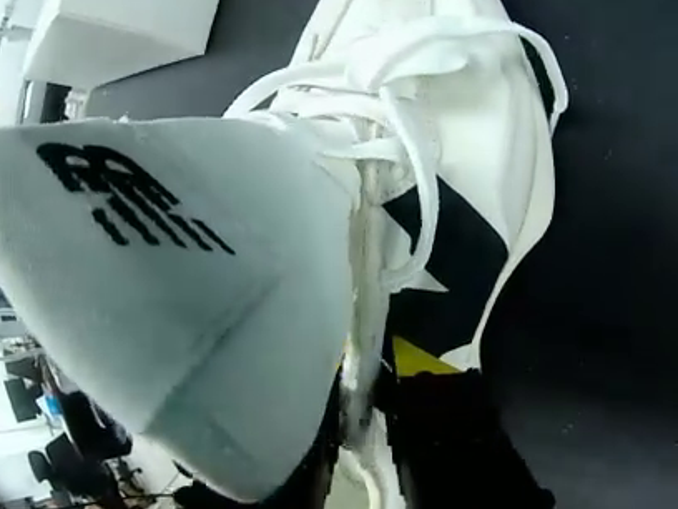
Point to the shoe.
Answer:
(467,137)

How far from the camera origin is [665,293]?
105 mm

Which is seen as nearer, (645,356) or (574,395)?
(645,356)

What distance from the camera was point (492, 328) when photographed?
0.15m

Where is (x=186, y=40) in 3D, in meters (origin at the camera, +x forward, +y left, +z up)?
(0.231, 0.130, 0.170)

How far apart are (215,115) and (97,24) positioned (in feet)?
0.41

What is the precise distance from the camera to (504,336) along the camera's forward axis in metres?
0.15

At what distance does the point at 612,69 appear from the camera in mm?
105

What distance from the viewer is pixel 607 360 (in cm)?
12.2

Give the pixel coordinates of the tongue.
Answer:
(167, 261)

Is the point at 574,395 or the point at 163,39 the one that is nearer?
the point at 574,395

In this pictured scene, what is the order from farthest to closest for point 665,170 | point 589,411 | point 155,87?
1. point 155,87
2. point 589,411
3. point 665,170

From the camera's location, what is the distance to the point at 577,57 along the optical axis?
0.373 ft

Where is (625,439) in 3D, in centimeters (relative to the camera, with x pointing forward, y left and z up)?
(11.6, -14.1, -10.2)

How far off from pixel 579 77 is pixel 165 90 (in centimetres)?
34.3

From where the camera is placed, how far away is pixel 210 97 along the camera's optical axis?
249 millimetres

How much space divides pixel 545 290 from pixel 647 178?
0.07 meters

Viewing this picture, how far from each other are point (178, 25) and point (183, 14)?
12 mm

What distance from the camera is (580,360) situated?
13.0cm
